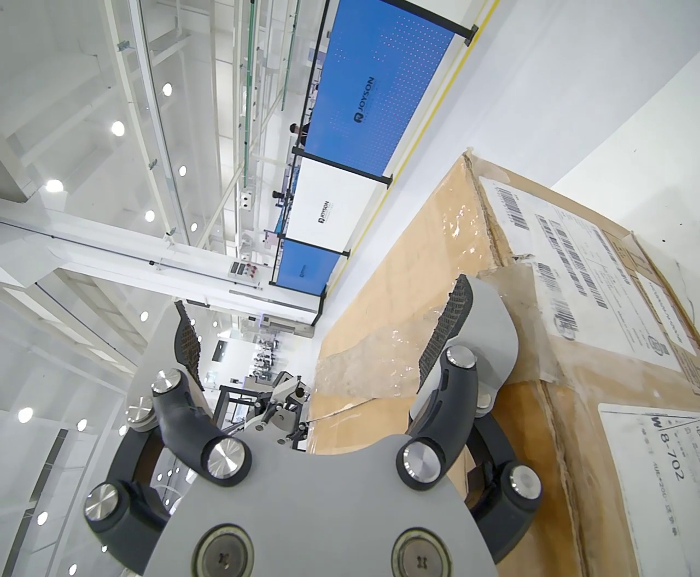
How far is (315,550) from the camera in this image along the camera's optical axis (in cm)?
4.4

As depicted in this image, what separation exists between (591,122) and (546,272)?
1.20 meters

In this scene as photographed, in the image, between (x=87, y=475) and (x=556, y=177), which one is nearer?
(x=556, y=177)

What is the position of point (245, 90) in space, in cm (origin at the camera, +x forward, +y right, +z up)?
(399.5, -146.7, 301.3)

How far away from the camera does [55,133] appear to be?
257.1 centimetres

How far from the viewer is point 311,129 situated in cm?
250.8

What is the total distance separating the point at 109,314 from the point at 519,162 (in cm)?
484.8

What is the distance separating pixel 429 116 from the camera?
7.607ft

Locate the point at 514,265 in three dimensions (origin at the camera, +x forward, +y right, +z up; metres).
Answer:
(0.112, 0.077, 0.007)

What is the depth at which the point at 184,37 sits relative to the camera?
349.5 cm

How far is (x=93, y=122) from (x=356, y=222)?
134.20 inches

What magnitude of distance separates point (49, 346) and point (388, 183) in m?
4.50

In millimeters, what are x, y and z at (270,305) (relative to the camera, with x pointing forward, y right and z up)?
(3828, -1000, -351)

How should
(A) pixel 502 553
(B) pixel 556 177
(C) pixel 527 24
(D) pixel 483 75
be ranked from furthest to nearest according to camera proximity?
(D) pixel 483 75 → (C) pixel 527 24 → (B) pixel 556 177 → (A) pixel 502 553

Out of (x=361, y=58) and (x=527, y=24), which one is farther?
(x=361, y=58)

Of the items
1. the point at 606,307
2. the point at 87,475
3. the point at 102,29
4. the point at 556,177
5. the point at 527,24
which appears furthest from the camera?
the point at 87,475

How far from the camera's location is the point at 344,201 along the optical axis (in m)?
3.10

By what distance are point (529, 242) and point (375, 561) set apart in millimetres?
137

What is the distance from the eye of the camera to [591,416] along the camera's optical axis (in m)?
0.08

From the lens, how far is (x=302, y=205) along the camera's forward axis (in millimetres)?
3144

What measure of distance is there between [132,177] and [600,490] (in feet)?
16.15

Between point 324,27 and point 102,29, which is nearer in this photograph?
point 324,27

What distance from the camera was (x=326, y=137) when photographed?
2557 millimetres
